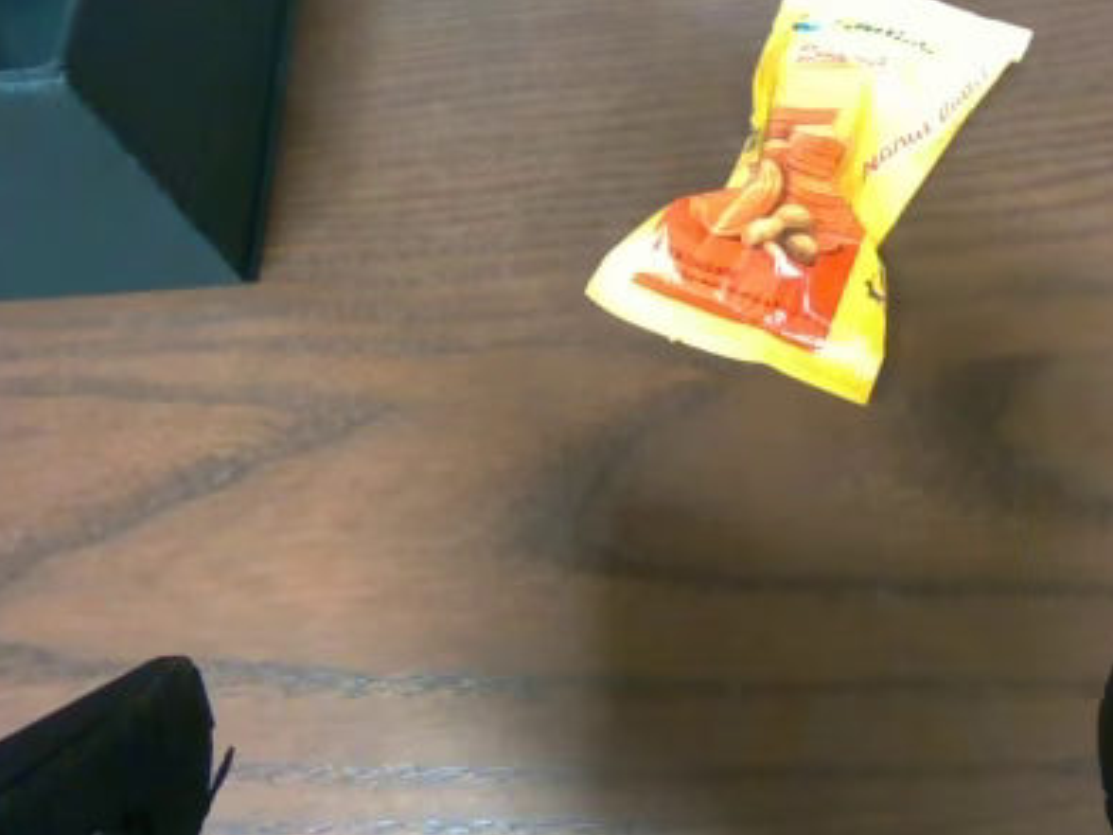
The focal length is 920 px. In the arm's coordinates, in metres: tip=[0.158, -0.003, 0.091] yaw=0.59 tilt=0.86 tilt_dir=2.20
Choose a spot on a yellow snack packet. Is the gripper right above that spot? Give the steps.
Yellow snack packet: pixel (748, 268)
Where the gripper would land: (667, 766)
Gap right in the picture ≈ 0.018 m
Gap up in the picture ≈ 0.097 m
Picture right, in the arm's axes = (cos(yaw), sin(yaw)) = (cos(0.59), sin(0.59)) = (0.831, 0.556)
Picture up, in the arm's axes = (-sin(yaw), cos(yaw)) = (-0.556, 0.831)
Move = gap right * picture right + gap up * picture up = 0.018 * (0.831, 0.556) + 0.097 * (-0.556, 0.831) = (-0.039, 0.091) m
Target = tip + move = (0.158, -0.003) + (-0.039, 0.091) = (0.119, 0.088) m
Distance to move = sqrt((-0.039)^2 + 0.091^2) = 0.099 m
Lined up (within 0.02 m)? 0.099 >= 0.02, so no
